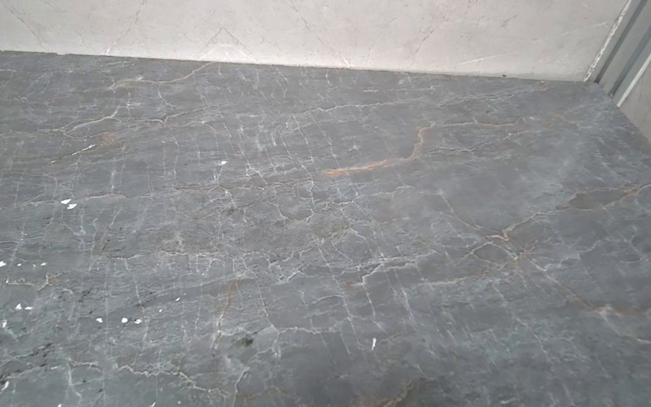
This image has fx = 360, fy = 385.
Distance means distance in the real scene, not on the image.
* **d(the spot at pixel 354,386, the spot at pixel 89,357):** 13.5 centimetres.
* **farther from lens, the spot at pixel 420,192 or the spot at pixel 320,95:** The spot at pixel 320,95.
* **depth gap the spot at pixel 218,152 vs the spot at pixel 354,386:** 12.2 centimetres.
